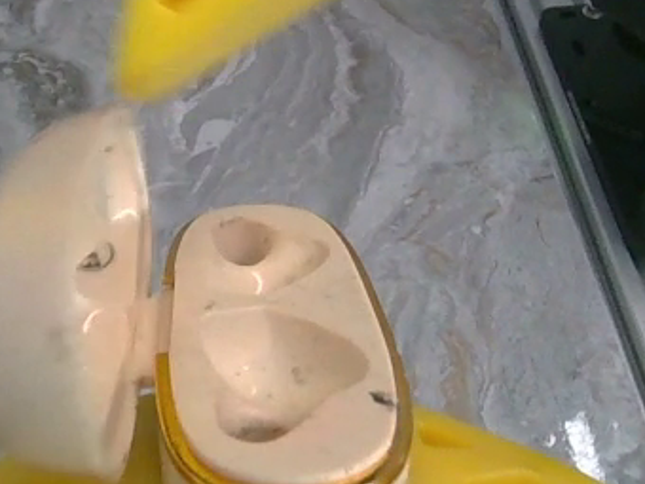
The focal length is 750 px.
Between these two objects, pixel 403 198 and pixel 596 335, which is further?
pixel 403 198

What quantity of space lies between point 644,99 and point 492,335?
0.16 m

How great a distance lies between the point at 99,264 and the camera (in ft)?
0.21

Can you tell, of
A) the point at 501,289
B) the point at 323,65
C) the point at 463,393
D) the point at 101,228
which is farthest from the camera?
the point at 323,65

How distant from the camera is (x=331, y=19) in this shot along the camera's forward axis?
20.66 inches

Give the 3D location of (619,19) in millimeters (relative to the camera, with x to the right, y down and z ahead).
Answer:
(143, -108, 364)

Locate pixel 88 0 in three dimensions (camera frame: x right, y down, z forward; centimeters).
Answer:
(-17.7, -18.2, 53.6)

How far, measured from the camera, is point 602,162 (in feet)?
1.43

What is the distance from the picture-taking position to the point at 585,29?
1.616 feet

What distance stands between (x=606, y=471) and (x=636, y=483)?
12mm

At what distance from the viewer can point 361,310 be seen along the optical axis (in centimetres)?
7.1

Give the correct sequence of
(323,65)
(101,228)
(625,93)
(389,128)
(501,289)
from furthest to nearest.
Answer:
1. (323,65)
2. (389,128)
3. (625,93)
4. (501,289)
5. (101,228)

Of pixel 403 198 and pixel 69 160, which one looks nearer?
pixel 69 160

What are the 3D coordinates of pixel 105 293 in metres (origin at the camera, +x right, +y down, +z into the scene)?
(-0.019, 0.004, 0.063)

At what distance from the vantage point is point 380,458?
5.9 cm

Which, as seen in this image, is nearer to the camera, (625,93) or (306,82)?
(625,93)

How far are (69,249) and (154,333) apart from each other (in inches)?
0.54

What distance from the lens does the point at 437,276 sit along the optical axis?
1.330ft

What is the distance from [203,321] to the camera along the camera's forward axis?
69 mm

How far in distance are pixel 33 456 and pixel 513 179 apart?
408 millimetres

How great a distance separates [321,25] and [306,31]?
0.01 meters

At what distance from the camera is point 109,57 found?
50.1 cm
